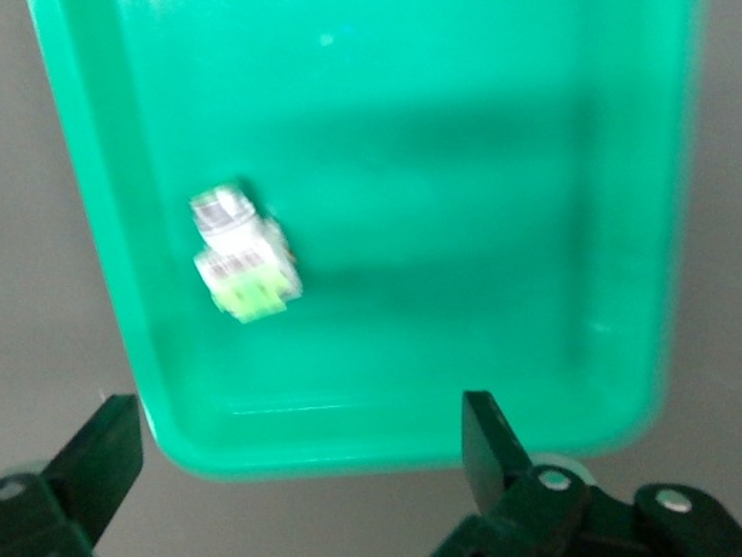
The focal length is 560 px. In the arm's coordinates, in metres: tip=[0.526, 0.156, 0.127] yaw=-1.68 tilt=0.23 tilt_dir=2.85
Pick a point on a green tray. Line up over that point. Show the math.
Green tray: pixel (434, 63)
Going straight down, the gripper lands at: (328, 263)
Gap right in the image ≈ 0.052 m
Gap up in the image ≈ 0.098 m
Image right, in the arm's axes = (cos(yaw), sin(yaw)) = (cos(-1.68), sin(-1.68)) = (-0.109, -0.994)
Image up, in the arm's axes = (-sin(yaw), cos(yaw)) = (0.994, -0.109)
Move = gap right * image right + gap up * image up = 0.052 * (-0.109, -0.994) + 0.098 * (0.994, -0.109) = (0.092, -0.062) m
New position = tip + move = (0.526, 0.156) + (0.092, -0.062) = (0.618, 0.094) m
Distance to move = sqrt(0.092^2 + (-0.062)^2) = 0.111 m
Lined up already (within 0.02 m)? 0.111 >= 0.02, so no
